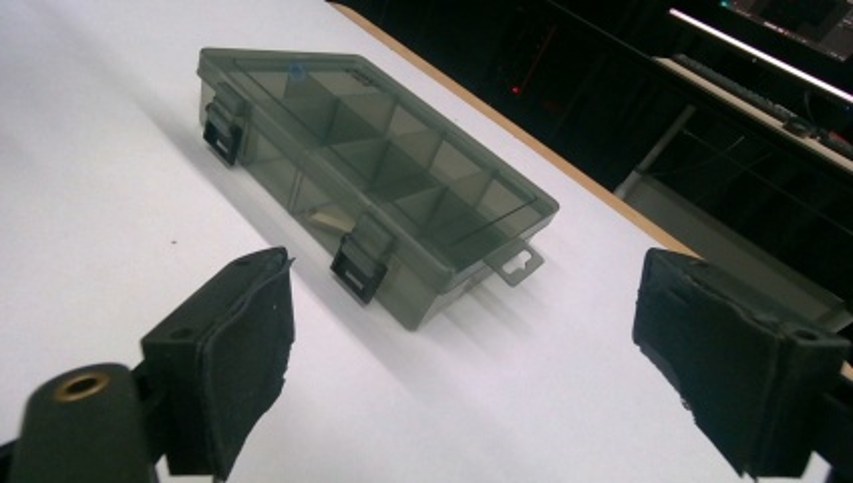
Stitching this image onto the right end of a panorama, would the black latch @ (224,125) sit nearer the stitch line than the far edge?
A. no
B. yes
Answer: B. yes
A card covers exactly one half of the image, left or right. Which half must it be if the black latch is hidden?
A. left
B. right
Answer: A. left
